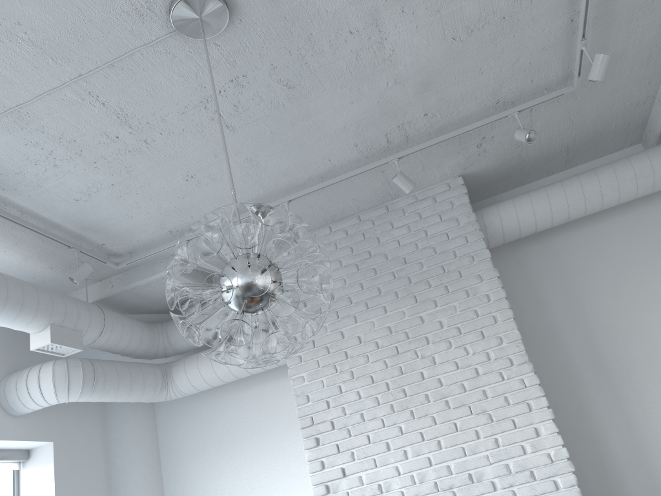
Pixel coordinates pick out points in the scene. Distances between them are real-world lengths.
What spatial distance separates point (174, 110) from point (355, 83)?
96 centimetres

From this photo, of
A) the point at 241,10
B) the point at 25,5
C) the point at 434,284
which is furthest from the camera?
the point at 434,284

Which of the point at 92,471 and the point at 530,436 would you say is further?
the point at 92,471

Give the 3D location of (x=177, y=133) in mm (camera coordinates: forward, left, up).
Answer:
(3118, 832, 624)

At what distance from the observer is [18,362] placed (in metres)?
4.29

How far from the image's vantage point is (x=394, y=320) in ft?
13.5

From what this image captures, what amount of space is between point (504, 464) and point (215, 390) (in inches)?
100

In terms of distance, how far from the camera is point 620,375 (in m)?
4.05

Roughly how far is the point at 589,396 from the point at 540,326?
0.58 meters

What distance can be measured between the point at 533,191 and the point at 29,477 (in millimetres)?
4337

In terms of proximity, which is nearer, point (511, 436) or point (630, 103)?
point (511, 436)

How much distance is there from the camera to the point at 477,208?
4.79 m

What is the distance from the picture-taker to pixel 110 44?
248 centimetres

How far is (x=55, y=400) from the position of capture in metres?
4.00

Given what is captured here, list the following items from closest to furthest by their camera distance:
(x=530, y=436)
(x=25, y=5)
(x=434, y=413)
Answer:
(x=25, y=5) → (x=530, y=436) → (x=434, y=413)

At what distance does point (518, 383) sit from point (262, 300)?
2441mm

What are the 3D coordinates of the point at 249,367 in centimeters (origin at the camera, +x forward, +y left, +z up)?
(187, 26, -39)

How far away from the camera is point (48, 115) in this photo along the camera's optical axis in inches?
109

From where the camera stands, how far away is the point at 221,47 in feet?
8.68

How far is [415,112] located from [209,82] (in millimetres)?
1273

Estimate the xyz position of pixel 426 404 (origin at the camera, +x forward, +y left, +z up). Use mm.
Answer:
(3850, -645, -1053)

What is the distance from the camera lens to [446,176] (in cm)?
428

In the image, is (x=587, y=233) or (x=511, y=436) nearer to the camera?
(x=511, y=436)
